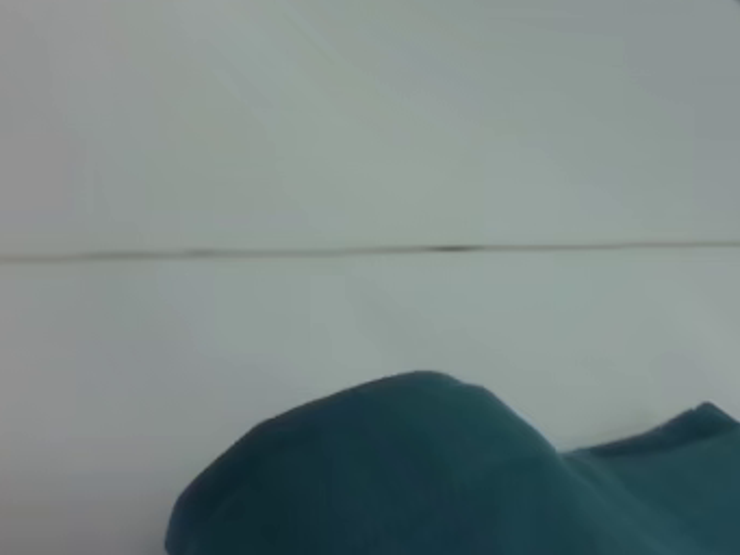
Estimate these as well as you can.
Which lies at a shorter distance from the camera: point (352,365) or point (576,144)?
point (352,365)
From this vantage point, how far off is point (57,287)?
34.6 centimetres.
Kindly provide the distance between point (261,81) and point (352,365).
That's roughly 15.3 centimetres.
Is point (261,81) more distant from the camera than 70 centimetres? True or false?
False.
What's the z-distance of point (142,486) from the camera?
Looks like 30.6 centimetres.
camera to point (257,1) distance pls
Approximately 54.5 centimetres.
